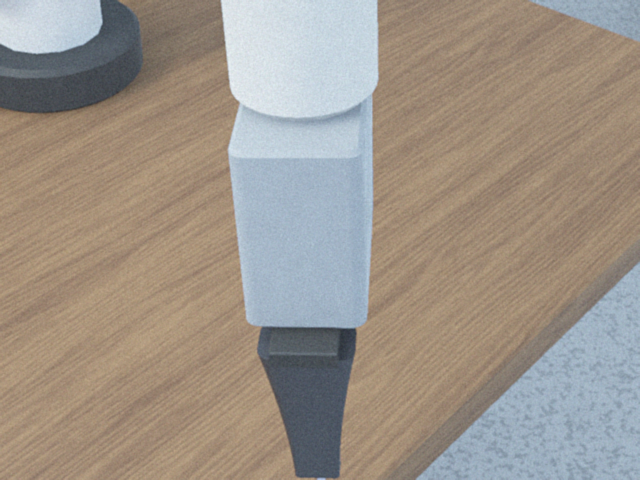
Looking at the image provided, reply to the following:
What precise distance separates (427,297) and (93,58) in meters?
0.304

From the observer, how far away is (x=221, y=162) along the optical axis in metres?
0.715

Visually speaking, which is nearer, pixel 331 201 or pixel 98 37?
pixel 331 201

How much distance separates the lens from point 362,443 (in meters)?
0.531

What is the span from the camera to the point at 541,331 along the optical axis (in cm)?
59.8

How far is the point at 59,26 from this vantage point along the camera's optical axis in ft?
2.448

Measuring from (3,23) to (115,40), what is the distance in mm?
77

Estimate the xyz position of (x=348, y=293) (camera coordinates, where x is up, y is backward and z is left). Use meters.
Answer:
(-0.015, -0.303, -0.008)

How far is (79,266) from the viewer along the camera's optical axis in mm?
632

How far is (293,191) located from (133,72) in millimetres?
530

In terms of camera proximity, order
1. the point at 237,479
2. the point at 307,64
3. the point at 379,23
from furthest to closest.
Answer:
the point at 379,23, the point at 237,479, the point at 307,64

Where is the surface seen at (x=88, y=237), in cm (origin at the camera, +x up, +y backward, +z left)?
(0.2, -65.3, 14.1)

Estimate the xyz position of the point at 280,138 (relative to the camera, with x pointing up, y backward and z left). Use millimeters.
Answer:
(27, -282, 10)

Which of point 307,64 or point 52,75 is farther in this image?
point 52,75

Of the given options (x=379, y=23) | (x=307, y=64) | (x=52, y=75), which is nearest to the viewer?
(x=307, y=64)

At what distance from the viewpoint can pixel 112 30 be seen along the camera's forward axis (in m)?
0.781

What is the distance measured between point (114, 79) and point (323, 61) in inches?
20.36

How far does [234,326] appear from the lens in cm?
59.4

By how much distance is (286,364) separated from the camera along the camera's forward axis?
308 mm

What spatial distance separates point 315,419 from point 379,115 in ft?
1.489

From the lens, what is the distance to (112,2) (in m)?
0.815

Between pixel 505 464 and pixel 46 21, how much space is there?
1.181 meters
